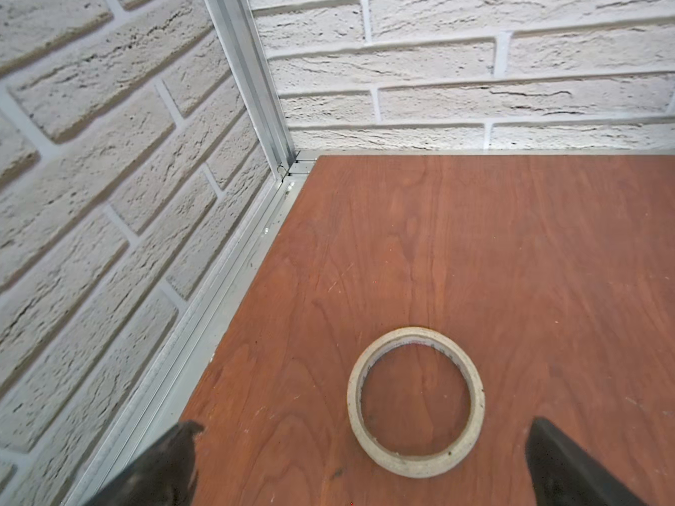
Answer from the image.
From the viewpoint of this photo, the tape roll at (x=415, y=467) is 20.9 centimeters away.
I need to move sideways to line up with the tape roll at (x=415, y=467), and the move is 3.2 centimeters to the right.
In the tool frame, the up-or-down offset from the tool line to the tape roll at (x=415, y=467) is 12.4 centimeters down.
